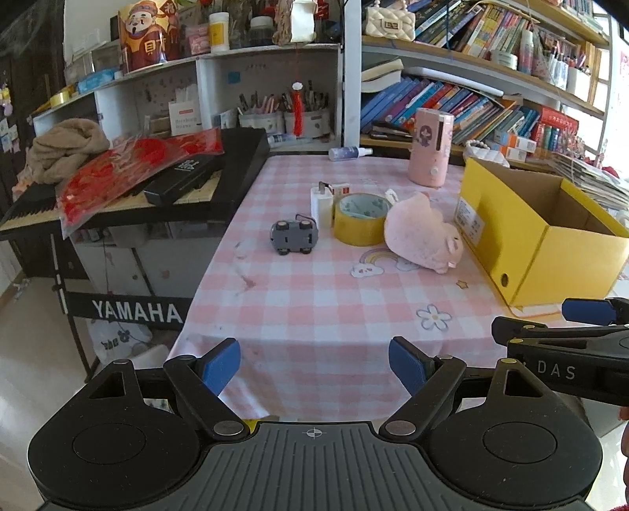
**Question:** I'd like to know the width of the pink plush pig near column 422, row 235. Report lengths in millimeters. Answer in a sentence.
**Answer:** The breadth of the pink plush pig near column 422, row 235 is about 105 millimeters.

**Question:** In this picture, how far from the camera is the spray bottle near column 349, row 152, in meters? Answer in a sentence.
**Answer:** The spray bottle near column 349, row 152 lies at roughly 0.676 meters from the camera.

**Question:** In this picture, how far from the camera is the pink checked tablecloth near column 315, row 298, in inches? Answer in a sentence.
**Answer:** The pink checked tablecloth near column 315, row 298 appears at a camera distance of 12.6 inches.

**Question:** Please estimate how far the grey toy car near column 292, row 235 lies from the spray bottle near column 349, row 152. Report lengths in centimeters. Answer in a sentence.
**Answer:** In the real scene, the grey toy car near column 292, row 235 and the spray bottle near column 349, row 152 are separated by 41.0 centimeters, point to point.

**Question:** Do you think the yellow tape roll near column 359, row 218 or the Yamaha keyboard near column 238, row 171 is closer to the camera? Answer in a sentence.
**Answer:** Of the yellow tape roll near column 359, row 218 and the Yamaha keyboard near column 238, row 171, the lower depth value goes to the yellow tape roll.

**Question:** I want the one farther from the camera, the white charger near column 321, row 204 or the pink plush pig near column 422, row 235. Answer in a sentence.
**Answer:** In this photo, of the white charger near column 321, row 204 and the pink plush pig near column 422, row 235, the more distant one is the white charger.

